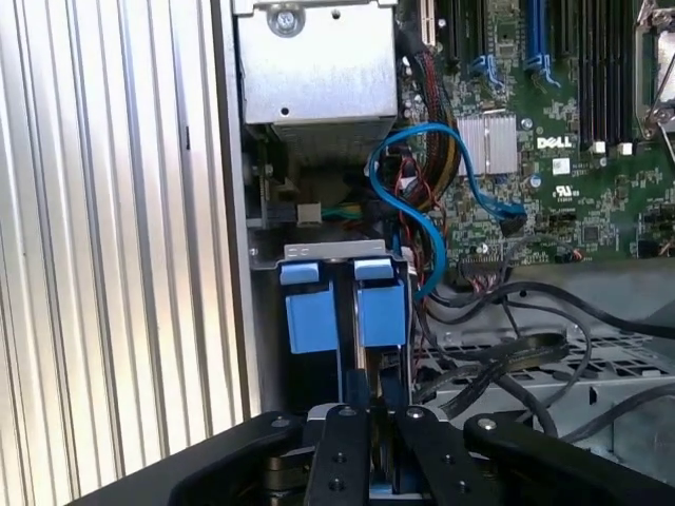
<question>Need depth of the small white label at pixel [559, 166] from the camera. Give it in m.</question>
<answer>0.315</answer>
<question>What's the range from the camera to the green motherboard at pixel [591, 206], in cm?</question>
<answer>32.0</answer>
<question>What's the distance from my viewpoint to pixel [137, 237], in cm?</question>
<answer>32.4</answer>
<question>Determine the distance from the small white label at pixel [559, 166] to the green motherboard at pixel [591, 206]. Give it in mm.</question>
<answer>41</answer>
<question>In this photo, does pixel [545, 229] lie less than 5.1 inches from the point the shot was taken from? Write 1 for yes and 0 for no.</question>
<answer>0</answer>
